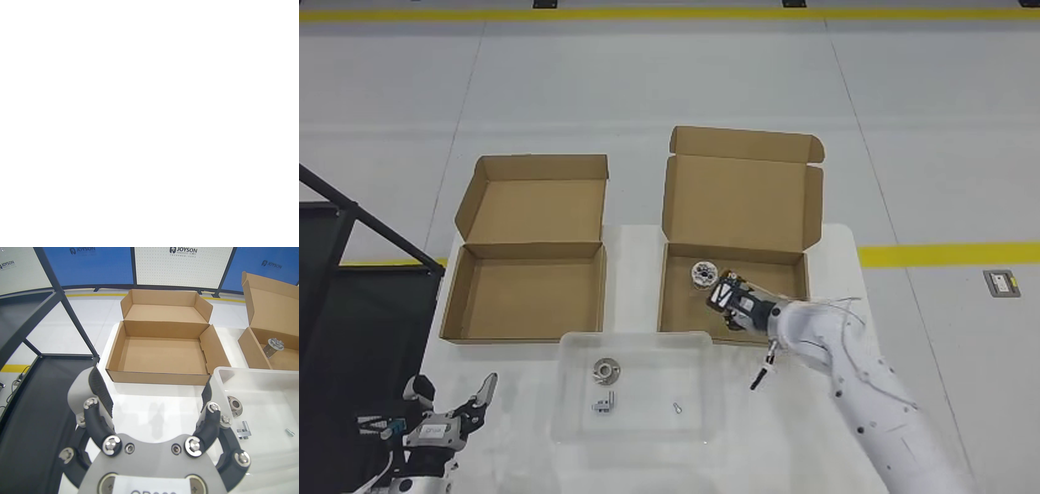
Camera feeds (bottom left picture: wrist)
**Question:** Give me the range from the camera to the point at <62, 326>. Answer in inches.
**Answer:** It's about 51.6 in away.

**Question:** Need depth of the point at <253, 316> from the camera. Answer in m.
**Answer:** Around 0.374 m.

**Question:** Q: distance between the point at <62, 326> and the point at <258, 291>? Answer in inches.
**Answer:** Estimated: 69.1 in.

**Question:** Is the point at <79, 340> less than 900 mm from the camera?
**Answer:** Nope

